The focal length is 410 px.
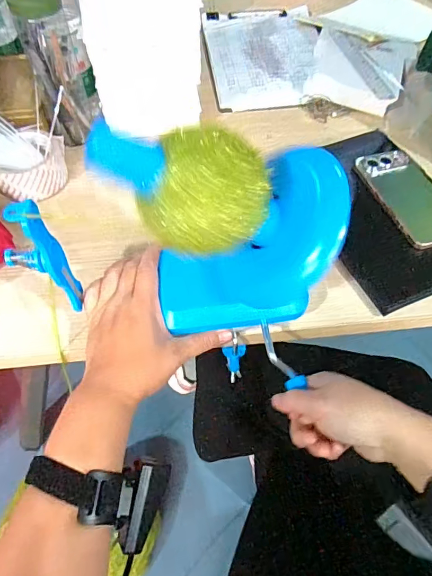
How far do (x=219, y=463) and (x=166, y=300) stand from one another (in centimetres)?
76.2

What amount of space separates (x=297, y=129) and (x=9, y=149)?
1.325 ft

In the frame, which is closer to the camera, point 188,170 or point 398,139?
point 188,170

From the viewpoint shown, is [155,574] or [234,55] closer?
[234,55]

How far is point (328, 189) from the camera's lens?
324 mm

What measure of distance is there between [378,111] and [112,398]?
0.586 metres

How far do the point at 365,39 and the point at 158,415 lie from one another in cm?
98.3

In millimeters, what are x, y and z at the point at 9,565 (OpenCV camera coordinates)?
(-133, 179, 268)

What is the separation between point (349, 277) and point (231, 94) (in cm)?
39.5

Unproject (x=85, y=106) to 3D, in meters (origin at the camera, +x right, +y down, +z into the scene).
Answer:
(-0.181, -0.252, 0.572)

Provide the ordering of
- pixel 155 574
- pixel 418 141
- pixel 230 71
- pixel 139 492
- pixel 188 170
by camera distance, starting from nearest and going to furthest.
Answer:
1. pixel 188 170
2. pixel 139 492
3. pixel 418 141
4. pixel 230 71
5. pixel 155 574

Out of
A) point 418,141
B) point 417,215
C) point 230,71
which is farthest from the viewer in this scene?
point 230,71

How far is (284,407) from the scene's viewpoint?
0.402 metres

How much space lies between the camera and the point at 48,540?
0.911 feet

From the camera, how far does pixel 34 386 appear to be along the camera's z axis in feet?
2.788

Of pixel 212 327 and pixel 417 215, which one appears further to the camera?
pixel 417 215

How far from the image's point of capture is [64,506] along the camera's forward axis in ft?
0.964

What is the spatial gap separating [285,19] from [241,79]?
21.9 cm

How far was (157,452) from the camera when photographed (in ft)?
3.374

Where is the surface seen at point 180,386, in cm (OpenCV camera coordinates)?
(-6.9, 19.1, 80.3)

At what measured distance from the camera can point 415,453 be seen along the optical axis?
32.3 cm

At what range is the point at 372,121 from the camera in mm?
649

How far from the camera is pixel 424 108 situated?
0.656 metres
